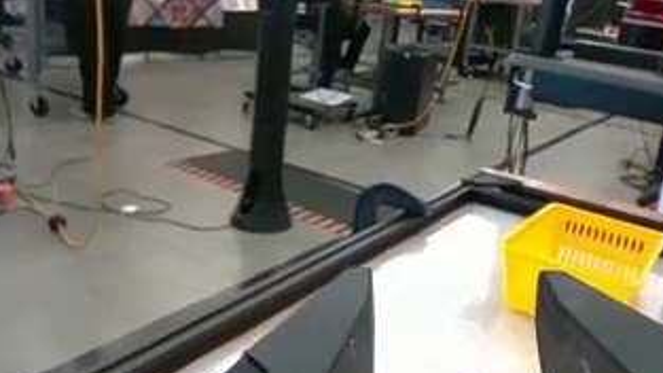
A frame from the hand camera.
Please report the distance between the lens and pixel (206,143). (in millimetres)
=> 3973 millimetres
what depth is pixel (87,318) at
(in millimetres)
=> 2099 millimetres
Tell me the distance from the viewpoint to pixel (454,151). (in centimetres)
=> 437.2 centimetres
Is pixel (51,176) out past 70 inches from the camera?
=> yes
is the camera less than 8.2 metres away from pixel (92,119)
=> yes
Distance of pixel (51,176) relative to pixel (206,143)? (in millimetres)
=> 968 millimetres
